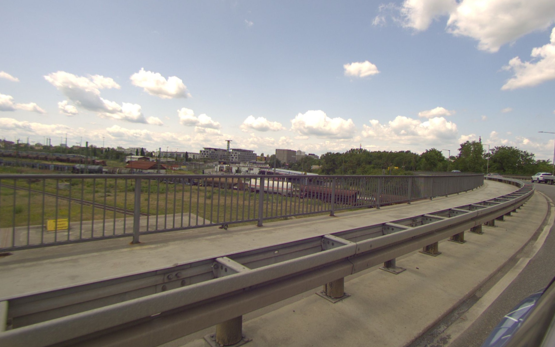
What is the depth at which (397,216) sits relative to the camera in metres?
7.96

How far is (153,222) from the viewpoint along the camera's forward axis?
1657 inches

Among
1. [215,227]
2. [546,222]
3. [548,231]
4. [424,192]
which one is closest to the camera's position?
[548,231]

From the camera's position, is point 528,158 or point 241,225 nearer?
point 241,225

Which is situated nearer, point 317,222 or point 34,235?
point 34,235

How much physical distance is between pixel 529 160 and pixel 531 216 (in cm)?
8983

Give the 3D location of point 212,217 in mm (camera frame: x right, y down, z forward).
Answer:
(-10150, 6659, 47078)

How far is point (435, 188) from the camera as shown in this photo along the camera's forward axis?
12.8 metres

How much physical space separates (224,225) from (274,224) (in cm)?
726

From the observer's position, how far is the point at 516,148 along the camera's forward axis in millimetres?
80625

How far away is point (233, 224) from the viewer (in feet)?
143

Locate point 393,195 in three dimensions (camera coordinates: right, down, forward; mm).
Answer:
(3730, 683, 9820)

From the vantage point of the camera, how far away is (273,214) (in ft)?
174

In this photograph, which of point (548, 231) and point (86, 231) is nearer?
point (548, 231)

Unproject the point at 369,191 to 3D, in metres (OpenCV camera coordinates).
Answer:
(2.64, 0.49, 8.74)

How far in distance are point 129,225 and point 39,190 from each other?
4845cm

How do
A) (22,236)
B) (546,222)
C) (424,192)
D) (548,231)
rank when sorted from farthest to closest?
(22,236) → (424,192) → (546,222) → (548,231)

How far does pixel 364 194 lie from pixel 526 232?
3778 mm

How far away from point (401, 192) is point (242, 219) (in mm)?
38801

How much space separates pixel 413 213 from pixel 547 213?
6088 mm

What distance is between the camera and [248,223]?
44.2 m

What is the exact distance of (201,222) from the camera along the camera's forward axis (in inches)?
1747

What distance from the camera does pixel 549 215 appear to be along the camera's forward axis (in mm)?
10665
